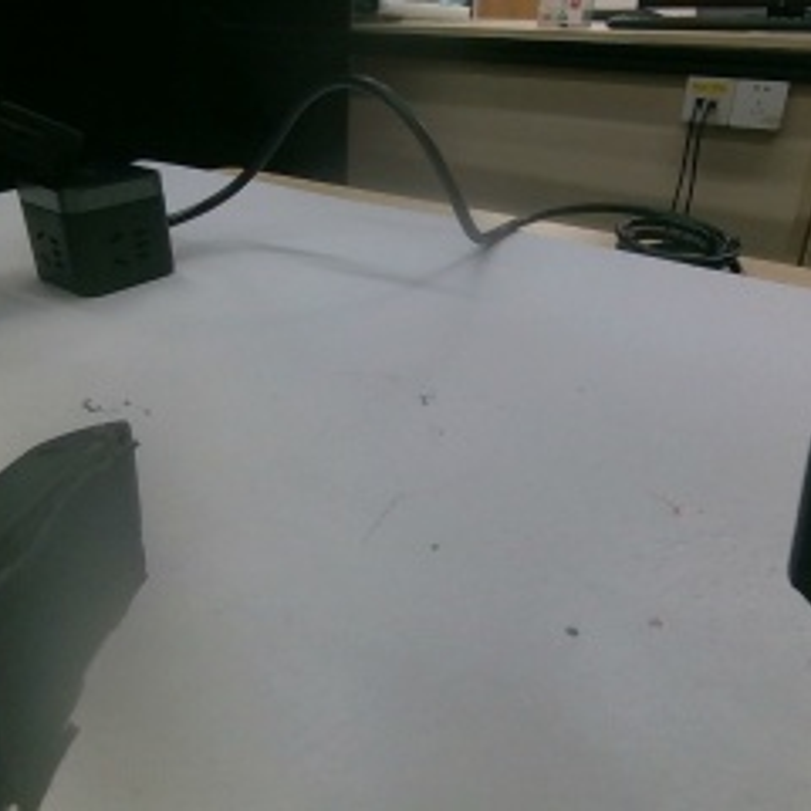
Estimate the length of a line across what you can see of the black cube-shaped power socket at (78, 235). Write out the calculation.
True size ≈ 7.3 cm
Opposite edges: (31, 248), (162, 215)
Size in pixels = sqrt((162 - 31)^2 + (248 - 215)^2) = 135 px
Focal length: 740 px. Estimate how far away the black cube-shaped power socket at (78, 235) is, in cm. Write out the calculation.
Depth = focal length * true size / size in pixels = 740 * 7.3 / 135 = 40.0 cm
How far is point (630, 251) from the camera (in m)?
0.466
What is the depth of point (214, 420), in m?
0.274
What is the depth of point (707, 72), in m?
1.318
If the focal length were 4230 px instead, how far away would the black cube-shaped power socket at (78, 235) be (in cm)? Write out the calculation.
Depth = focal length * true size / size in pixels = 4230 * 7.3 / 135 = 228.7 cm
